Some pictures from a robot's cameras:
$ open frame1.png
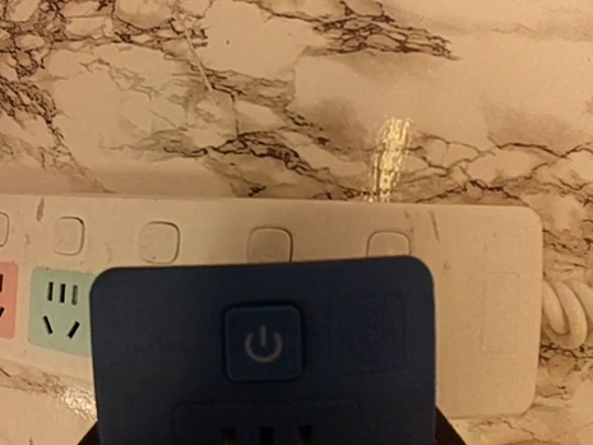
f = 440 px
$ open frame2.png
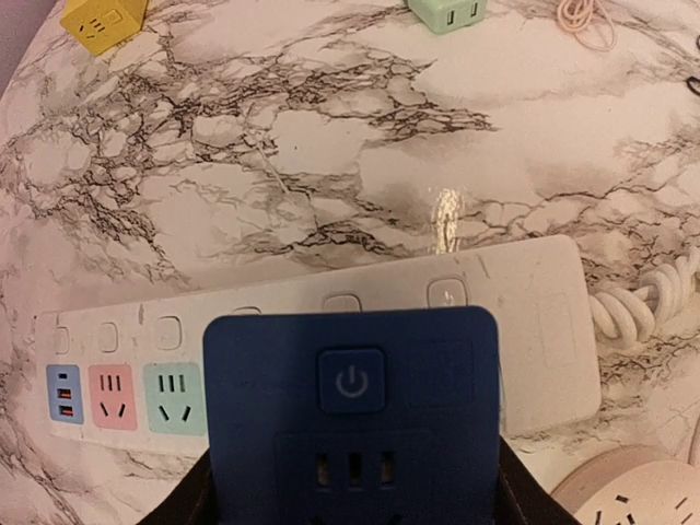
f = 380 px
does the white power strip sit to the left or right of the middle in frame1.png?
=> left
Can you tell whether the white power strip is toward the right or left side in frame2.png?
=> right
